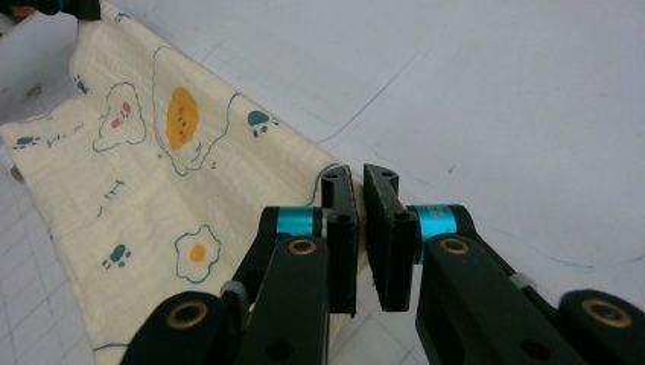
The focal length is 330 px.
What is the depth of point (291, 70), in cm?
21.6
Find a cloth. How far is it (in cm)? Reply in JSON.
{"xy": [157, 161], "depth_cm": 20.7}
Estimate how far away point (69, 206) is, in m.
0.211
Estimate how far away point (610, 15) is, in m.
0.166
